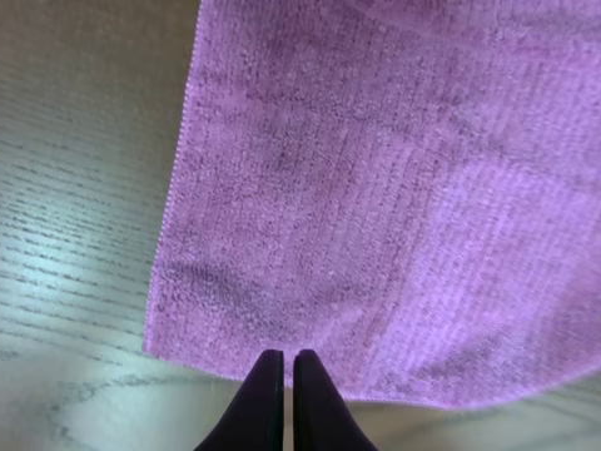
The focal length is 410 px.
Question: Point [572, 147] and point [71, 313]: which one is nearer to the camera?
[A] point [572, 147]
[B] point [71, 313]
Answer: B

Question: How far does the camera sit from point [15, 92]?
[A] 16.3 cm
[B] 1.6 cm
[C] 3.5 cm
[D] 7.5 cm
Answer: A

Question: For point [6, 73] and point [202, 303], which is farther from the camera?
[A] point [6, 73]
[B] point [202, 303]
Answer: B

